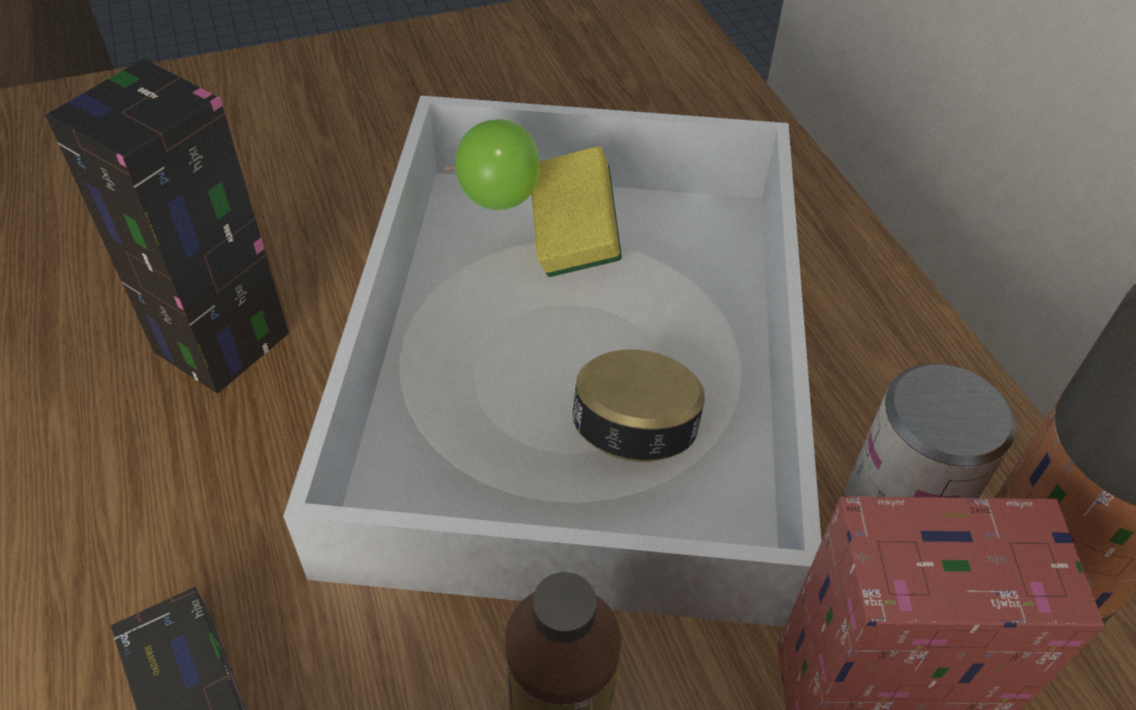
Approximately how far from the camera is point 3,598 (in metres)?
0.601

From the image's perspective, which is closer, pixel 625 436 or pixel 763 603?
pixel 763 603

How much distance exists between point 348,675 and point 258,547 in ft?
0.353

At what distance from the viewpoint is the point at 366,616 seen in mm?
598

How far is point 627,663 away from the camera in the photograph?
58.2 centimetres

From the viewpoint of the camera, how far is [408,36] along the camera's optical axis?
3.295 ft

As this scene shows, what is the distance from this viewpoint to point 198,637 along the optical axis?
549 mm

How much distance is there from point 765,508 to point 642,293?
0.641 ft

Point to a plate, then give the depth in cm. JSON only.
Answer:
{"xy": [528, 358], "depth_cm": 72.3}

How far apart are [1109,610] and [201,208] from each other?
58.0 cm

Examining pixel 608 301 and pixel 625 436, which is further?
pixel 608 301

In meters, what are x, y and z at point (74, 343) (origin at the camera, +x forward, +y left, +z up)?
(0.732, 0.364, 0.008)

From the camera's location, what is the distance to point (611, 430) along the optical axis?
0.624 meters

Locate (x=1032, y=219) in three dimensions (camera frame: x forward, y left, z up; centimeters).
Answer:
(88.6, -41.5, 12.1)

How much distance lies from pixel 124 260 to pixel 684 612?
420 millimetres

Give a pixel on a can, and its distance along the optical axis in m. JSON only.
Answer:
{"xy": [934, 437], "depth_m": 0.557}

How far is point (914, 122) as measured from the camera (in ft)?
3.319

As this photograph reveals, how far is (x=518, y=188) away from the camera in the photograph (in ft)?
2.405
